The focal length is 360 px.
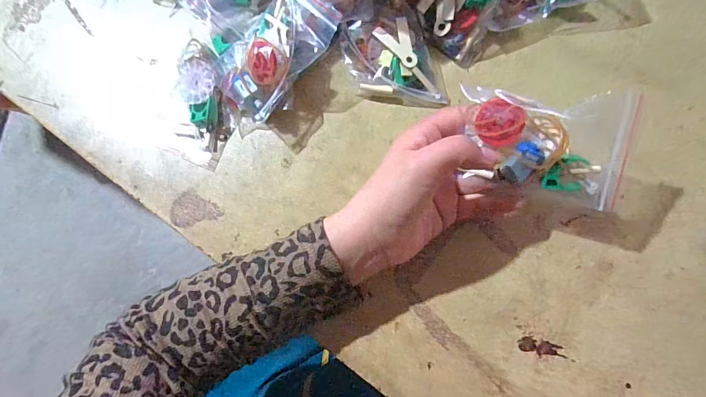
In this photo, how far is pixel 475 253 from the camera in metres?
0.315

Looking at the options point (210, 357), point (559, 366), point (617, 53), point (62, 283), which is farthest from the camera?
point (62, 283)

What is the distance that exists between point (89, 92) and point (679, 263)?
564mm

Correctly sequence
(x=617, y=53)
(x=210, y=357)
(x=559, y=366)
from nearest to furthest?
(x=210, y=357)
(x=559, y=366)
(x=617, y=53)

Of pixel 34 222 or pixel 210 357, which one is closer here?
pixel 210 357

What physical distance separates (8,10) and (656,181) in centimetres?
67.1

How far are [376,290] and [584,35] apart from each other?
0.287m

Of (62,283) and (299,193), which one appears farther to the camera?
(62,283)

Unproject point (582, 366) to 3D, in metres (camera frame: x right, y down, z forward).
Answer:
(0.183, 0.136, 0.296)

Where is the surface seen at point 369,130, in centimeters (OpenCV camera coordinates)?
(1.4, -6.2, 33.8)

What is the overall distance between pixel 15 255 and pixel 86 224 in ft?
0.818

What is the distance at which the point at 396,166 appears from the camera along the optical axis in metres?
0.246

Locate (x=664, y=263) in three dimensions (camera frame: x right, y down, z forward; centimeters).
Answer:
(24.7, 5.2, 29.9)

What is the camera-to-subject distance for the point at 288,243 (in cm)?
27.2

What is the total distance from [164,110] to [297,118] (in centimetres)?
13.8

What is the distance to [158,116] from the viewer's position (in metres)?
0.359

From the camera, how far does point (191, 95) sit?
0.344 metres

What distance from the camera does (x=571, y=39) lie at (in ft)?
1.094

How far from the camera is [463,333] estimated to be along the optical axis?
0.309m

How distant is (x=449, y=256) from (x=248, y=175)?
20.0 cm

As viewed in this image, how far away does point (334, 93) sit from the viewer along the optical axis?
34.6 cm

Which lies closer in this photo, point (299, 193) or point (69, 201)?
point (299, 193)

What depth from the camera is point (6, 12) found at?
15.65 inches
